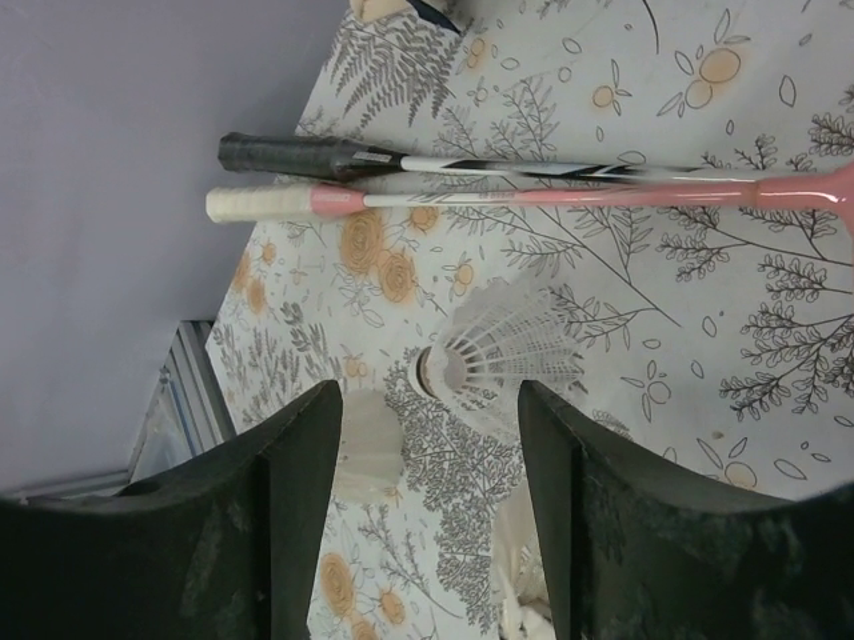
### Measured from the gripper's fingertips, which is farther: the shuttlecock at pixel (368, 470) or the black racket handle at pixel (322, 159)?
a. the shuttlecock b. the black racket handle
b. the black racket handle

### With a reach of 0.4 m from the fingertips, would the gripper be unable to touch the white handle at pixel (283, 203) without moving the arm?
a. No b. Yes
a. No

